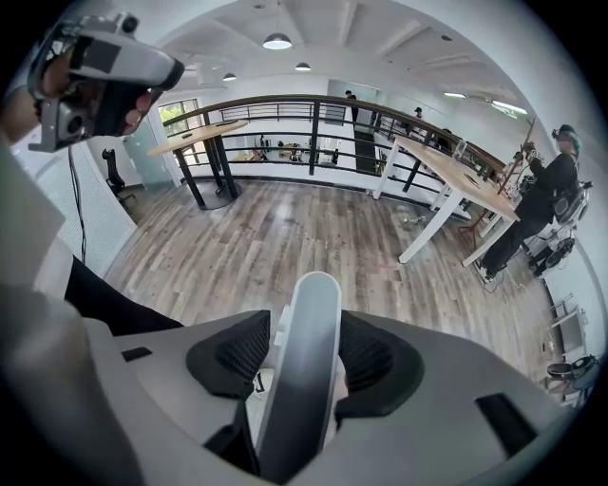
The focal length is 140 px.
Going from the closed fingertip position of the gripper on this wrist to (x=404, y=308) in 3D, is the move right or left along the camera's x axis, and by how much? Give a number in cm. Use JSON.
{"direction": "right", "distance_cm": 71.9}

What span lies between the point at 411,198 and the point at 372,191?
0.58 m

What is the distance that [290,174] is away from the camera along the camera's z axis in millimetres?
1735

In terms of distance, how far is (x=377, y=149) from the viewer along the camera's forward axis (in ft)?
15.73

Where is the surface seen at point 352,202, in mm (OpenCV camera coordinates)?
(577, -422, 1532)

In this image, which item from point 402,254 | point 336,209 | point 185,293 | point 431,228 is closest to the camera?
point 431,228

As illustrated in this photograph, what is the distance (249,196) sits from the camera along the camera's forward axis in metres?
1.55

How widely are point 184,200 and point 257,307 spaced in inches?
66.03

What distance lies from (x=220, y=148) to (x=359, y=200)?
5.048 ft

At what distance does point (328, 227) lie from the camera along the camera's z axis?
50.05 inches

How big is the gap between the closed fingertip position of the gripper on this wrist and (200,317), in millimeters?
993

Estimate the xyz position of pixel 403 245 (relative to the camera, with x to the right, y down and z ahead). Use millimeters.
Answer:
(945, 47, 1173)

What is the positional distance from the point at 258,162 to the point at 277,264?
5.225 ft

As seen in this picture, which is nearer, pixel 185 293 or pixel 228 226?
pixel 185 293

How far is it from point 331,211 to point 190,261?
134.7 cm

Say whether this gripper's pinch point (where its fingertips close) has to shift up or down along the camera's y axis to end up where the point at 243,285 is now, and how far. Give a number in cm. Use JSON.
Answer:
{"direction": "down", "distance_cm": 24.8}

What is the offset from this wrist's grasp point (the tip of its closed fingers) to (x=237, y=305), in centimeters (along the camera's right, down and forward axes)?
(-39.0, 35.4, 71.1)

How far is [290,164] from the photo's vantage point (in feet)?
6.08

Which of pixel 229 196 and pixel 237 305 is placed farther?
pixel 229 196

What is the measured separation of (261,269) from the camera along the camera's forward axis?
989 mm

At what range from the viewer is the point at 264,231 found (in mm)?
1219

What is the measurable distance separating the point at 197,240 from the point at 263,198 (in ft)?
2.61

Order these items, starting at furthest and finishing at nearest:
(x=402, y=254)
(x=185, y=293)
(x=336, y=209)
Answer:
(x=336, y=209) → (x=402, y=254) → (x=185, y=293)

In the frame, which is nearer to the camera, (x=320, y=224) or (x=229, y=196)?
(x=320, y=224)

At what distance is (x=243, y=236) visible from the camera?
3.832 feet

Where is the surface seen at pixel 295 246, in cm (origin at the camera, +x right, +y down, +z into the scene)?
(-4.2, 4.7, 112.8)

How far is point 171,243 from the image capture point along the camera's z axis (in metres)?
1.09
